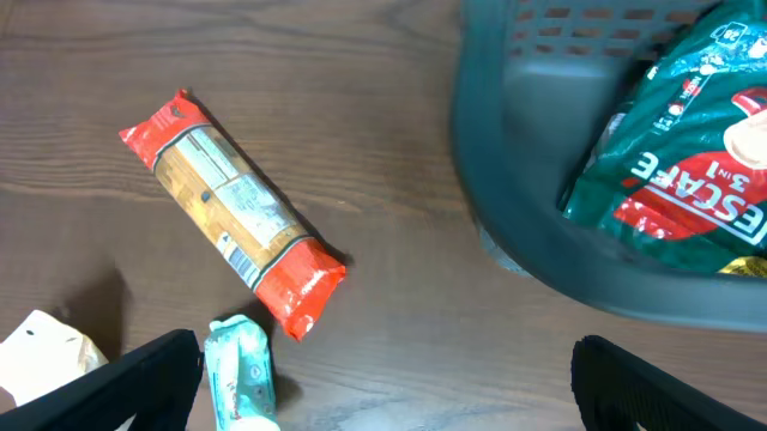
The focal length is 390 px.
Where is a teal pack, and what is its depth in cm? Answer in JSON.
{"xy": [237, 363], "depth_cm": 35.1}
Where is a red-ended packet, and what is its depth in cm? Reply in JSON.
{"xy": [281, 261], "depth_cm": 37.4}
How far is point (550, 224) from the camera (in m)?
0.128
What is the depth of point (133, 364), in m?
0.074
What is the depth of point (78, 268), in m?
0.429
